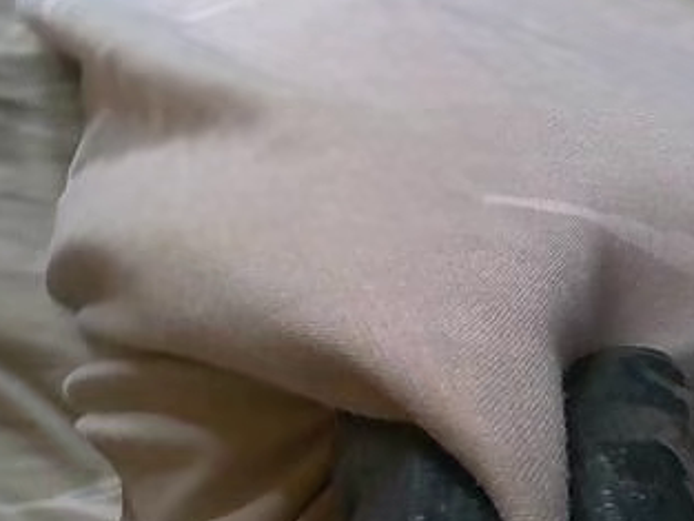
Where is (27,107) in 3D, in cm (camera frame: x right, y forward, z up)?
(-15.1, 45.3, 7.2)

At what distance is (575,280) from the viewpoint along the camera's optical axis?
0.283 feet

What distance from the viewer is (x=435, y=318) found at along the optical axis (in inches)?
3.01

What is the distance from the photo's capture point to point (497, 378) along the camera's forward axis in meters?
0.069

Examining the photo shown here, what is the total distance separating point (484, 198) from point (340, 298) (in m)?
0.027

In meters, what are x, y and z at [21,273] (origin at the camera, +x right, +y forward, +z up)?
(-0.134, 0.387, -0.007)

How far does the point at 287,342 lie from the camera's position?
3.42 inches

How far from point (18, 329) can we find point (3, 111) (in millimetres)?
126

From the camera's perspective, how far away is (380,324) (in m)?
0.078

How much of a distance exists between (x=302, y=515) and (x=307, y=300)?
1.36 inches

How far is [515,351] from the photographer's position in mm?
72

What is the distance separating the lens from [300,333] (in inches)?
3.35

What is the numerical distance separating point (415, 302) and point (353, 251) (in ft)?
0.049

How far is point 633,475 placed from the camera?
0.202 feet

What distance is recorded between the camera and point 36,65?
1.551 feet

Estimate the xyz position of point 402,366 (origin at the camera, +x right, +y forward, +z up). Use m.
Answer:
(0.005, 0.072, -0.009)
